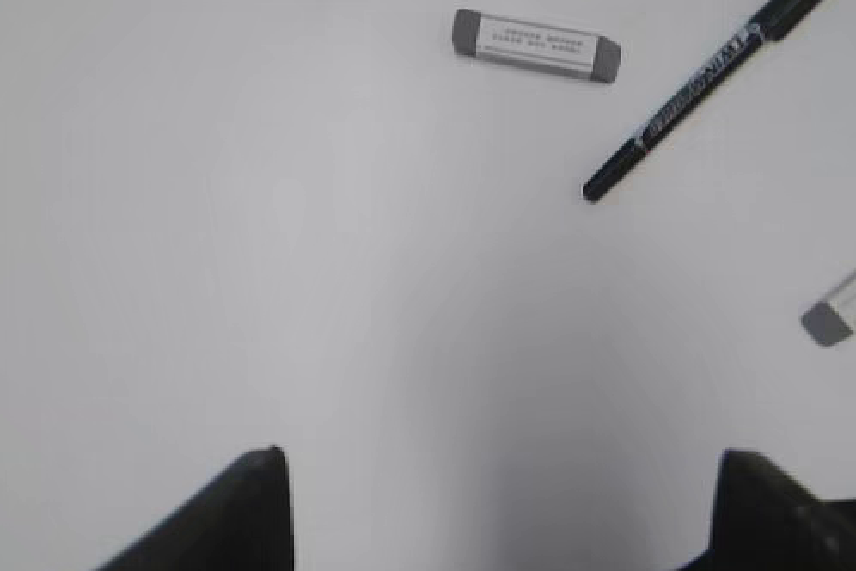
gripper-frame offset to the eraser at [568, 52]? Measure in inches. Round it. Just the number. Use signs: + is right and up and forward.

(1, 2, 9)

